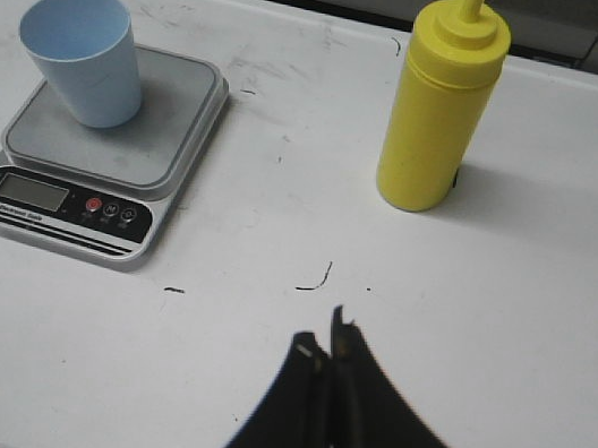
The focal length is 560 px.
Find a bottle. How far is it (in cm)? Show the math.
Location: (440, 104)
Endpoints: (401, 72), (490, 96)
Span in pixels = sqrt((490 - 401)^2 + (96 - 72)^2) = 92 px
Physical span: about 5.9 cm
Depth = focal length * physical span / span in pixels = 560 * 5.9 / 92 = 35.9 cm
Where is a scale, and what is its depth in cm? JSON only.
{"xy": [100, 166], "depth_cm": 43.2}
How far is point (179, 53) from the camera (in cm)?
50.3
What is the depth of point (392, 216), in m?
0.469
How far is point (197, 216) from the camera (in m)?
0.455
